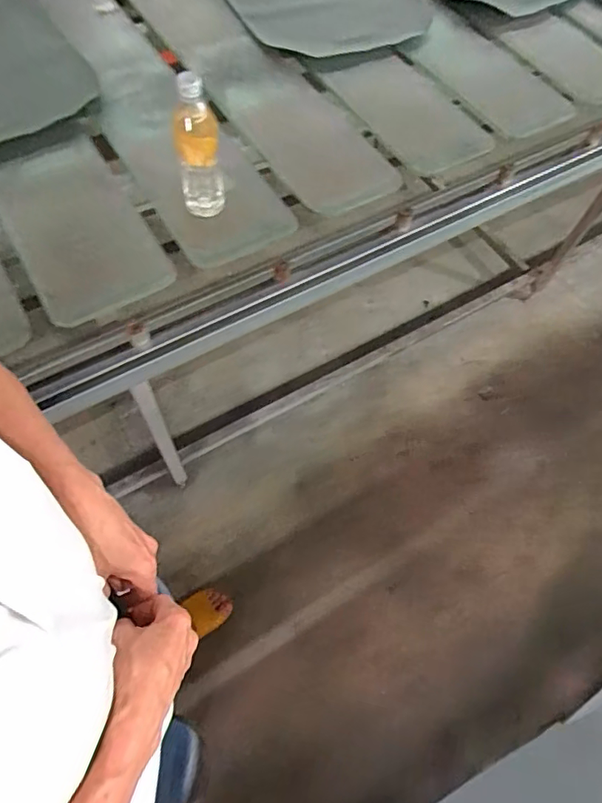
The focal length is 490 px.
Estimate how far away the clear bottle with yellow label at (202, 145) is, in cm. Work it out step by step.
Opposite edges: (188, 70), (204, 218)
True size ≈ 23.0 cm
Size in the image = √((204 - 188)² + (218 - 70)²) = 149 px
Distance from the camera = focal length × true size / size in the image = 490 × 23.0 / 149 = 75.6 cm
